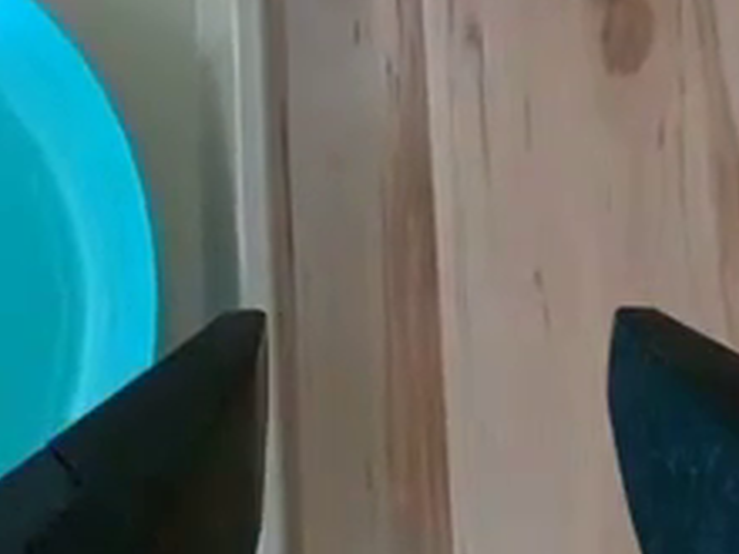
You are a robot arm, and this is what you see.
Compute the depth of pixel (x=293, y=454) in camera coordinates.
About 13.0 in.
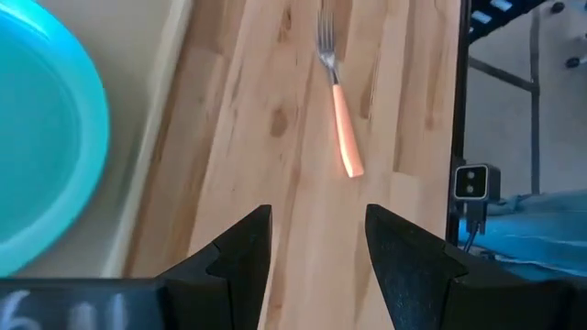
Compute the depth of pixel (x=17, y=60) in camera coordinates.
About 9.7 in.
